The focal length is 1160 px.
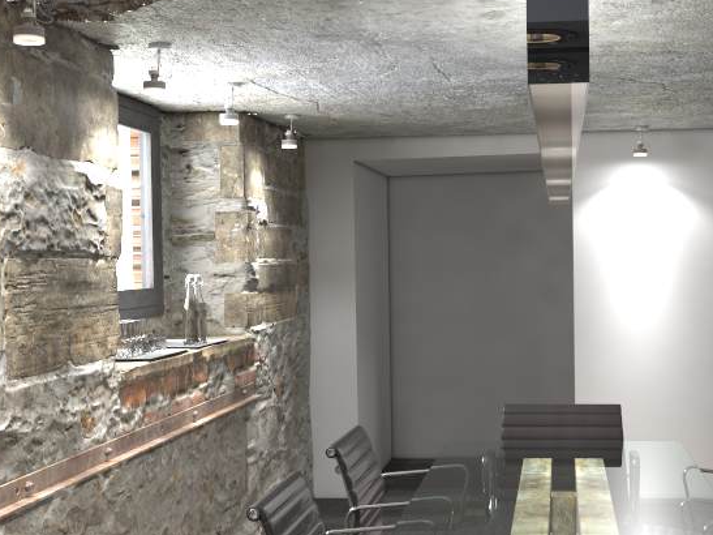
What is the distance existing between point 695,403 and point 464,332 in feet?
6.63

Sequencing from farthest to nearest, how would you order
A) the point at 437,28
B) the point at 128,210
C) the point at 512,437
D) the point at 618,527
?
the point at 128,210 > the point at 512,437 > the point at 437,28 > the point at 618,527

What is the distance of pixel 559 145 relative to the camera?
208 centimetres

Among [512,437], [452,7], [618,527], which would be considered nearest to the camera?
[618,527]

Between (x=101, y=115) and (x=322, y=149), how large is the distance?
312 cm

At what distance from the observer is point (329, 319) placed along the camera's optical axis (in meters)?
6.93

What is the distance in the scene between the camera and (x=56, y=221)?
3492 mm

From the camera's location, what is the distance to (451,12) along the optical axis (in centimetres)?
341

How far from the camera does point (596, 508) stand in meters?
3.24

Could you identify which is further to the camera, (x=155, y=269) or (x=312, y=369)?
(x=312, y=369)

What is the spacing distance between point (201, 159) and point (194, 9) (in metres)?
2.29

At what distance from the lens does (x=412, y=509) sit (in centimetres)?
330

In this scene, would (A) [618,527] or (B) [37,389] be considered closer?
(A) [618,527]

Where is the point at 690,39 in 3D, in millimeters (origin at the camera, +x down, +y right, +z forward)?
(-767, 1124, 3840)

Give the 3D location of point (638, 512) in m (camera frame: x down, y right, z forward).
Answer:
(0.68, 0.79, 3.17)

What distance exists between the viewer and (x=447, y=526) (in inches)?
121

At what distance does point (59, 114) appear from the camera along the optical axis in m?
3.56

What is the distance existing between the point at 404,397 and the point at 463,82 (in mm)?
3853

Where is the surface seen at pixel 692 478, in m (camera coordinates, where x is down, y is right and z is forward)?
(0.68, 1.08, 3.63)

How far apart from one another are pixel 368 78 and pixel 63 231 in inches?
62.8

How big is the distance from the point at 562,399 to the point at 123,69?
4.60 meters

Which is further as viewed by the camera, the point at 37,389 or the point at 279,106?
the point at 279,106

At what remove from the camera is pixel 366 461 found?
3964mm
